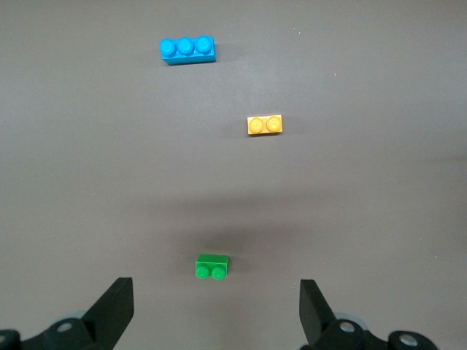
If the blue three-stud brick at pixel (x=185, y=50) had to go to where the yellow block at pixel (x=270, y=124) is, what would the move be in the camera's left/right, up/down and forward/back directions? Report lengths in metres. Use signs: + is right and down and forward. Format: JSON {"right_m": 0.150, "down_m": 0.124, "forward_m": 0.025}
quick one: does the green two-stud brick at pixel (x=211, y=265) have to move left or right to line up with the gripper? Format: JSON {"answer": "right"}
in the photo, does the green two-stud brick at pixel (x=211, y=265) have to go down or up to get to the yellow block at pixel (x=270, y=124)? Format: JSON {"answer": "up"}
